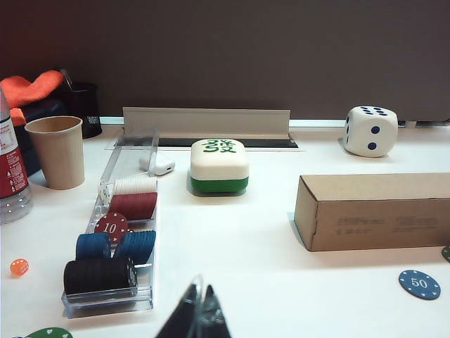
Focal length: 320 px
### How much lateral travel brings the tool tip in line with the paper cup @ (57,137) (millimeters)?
left 230

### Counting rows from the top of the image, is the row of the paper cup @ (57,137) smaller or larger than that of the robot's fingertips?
smaller

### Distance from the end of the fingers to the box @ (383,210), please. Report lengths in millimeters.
316

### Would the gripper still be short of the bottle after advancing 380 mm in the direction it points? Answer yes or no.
no

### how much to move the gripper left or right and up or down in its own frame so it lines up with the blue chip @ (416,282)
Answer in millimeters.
right 198, then down 181

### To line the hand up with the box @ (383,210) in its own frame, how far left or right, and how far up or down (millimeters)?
right 176, then down 133

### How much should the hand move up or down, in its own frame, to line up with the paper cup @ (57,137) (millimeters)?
down 94

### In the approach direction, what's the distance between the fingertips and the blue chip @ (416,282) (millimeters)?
170

